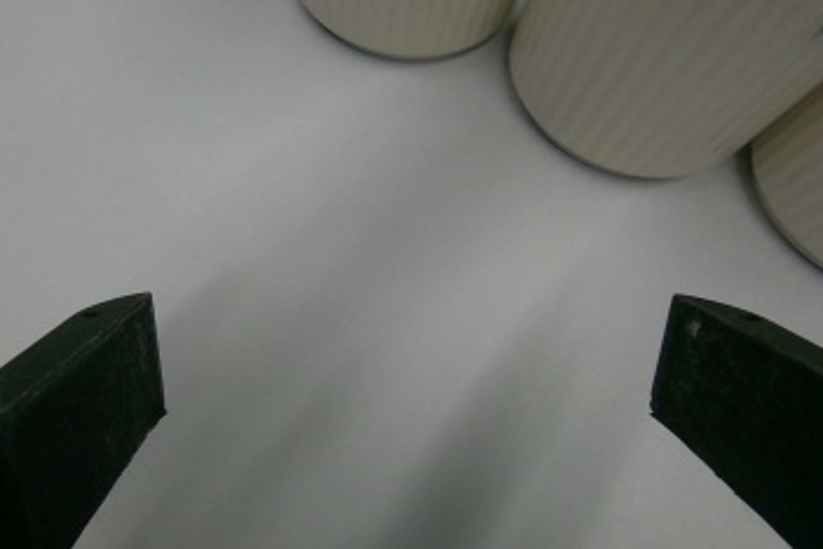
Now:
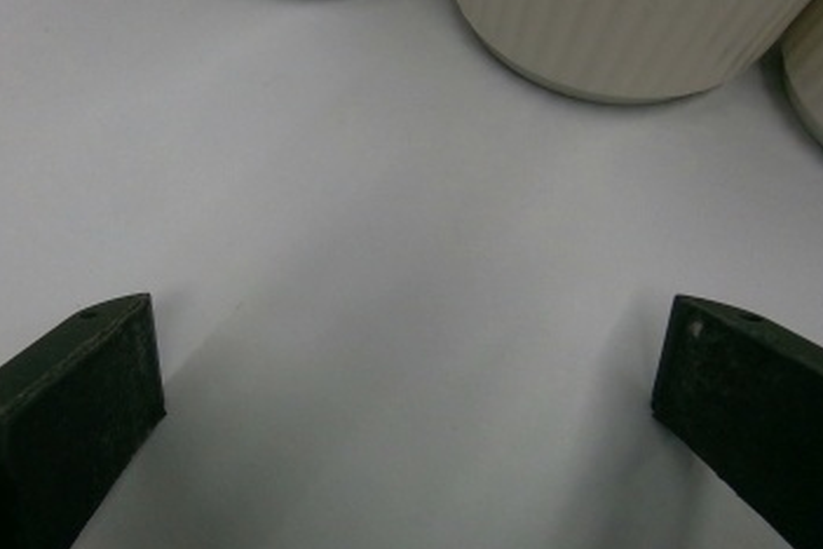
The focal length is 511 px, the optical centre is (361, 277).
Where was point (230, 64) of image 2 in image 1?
[331, 116]
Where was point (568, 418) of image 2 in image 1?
[581, 412]
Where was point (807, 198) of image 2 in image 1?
[758, 262]
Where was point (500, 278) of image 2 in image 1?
[537, 307]
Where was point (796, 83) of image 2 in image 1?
[759, 174]
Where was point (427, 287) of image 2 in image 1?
[485, 311]
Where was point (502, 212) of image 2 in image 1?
[540, 257]
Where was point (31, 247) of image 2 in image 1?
[186, 259]
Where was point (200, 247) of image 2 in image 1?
[316, 268]
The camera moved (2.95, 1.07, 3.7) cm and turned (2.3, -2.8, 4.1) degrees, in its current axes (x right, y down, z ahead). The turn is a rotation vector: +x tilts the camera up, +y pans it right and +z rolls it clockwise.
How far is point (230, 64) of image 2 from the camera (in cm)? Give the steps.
In image 1: (331, 116)
Lens distortion: small
With the camera's turn undone = (331, 116) rotated by (-2.3, 2.8, -4.1) degrees = (346, 140)
Parallax in x = 346 - 230 = 116 px
Pixels from centre = 346 - 361 = -15 px
Depth = (focal length * move right - pixels from centre * move ahead) / parallax = (511 * 2.95 - (-15) * 3.7) / 116 = (1507.45 - (-55.5)) / 116 = 1562.95 / 116 = 13.5 cm
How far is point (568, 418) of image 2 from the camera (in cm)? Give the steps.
In image 1: (581, 412)
Lens distortion: small
With the camera's turn undone = (581, 412) rotated by (-2.3, 2.8, -4.1) degrees = (624, 420)
Parallax in x = 624 - 568 = 56 px
Pixels from centre = 624 - 361 = 263 px
Depth = (focal length * move right - pixels from centre * move ahead) / parallax = (511 * 2.95 - 263 * 3.7) / 56 = (1507.45 - 973.1) / 56 = 534.35 / 56 = 9.5 cm
